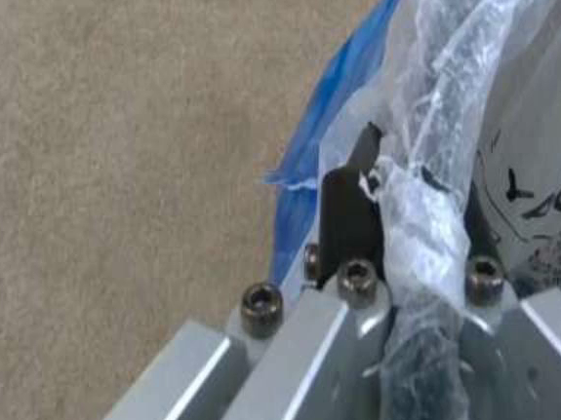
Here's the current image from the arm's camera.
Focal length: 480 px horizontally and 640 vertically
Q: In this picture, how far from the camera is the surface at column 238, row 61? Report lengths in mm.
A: Close to 479 millimeters.
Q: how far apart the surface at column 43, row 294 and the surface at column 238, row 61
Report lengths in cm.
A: They're about 22.8 centimeters apart.
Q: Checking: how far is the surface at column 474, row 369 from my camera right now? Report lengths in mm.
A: It's about 95 millimeters away.
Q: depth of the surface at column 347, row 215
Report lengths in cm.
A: Approximately 11.3 centimeters.
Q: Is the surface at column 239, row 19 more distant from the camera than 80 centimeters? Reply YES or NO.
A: NO
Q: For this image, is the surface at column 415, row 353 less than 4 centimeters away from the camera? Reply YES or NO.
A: NO
